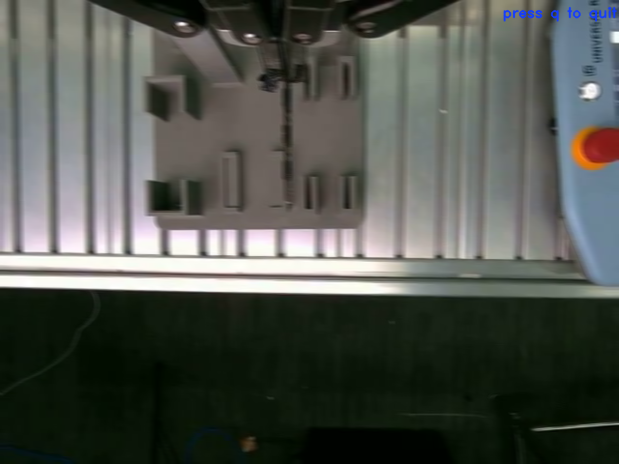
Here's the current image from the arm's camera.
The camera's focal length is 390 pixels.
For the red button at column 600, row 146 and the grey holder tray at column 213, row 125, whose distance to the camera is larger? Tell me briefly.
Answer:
That would be the grey holder tray.
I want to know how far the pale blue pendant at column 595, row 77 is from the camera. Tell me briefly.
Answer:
32.8 centimeters, roughly.
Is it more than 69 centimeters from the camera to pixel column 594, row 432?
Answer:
yep
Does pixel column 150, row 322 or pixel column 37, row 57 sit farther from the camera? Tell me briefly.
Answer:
Probably pixel column 150, row 322.
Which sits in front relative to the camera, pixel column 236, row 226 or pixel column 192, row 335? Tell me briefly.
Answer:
Pixel column 236, row 226.
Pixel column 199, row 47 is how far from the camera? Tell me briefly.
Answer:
Depth: 28.3 centimeters.
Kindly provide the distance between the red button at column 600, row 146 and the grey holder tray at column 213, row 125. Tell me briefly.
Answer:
34.4 centimeters
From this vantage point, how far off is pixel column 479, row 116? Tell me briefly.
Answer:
37.4 centimeters, roughly.
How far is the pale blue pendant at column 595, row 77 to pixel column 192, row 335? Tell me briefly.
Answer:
Somewhere around 118.8 centimeters.
